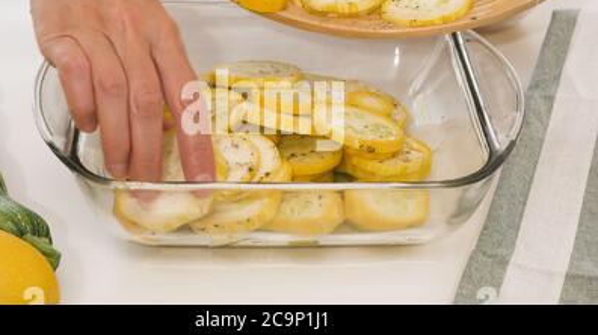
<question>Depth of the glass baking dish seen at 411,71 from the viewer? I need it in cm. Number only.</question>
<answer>81.5</answer>
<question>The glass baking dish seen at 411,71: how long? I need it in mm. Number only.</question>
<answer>255</answer>
